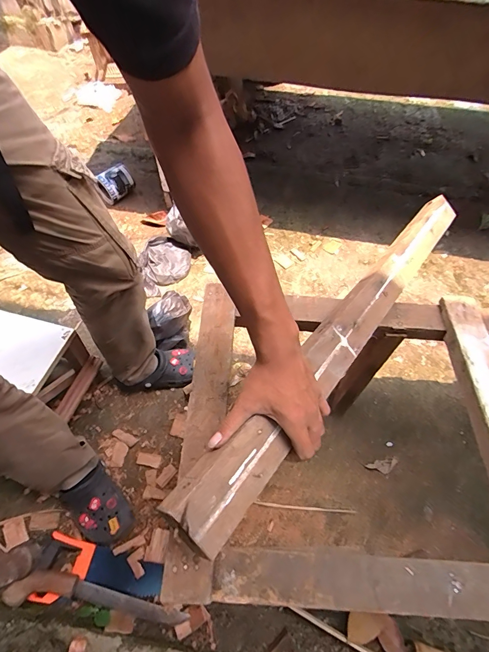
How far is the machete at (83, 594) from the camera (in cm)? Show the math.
Edges: (2, 591), (186, 614)
True span: about 37.4 cm
Apparent span = sqrt((186 - 2)^2 + (614 - 591)^2) = 185 px
Focal length: about 350 px
Distance from the camera = focal length * true span / apparent span = 350 * 37.4 / 185 = 70.8 cm
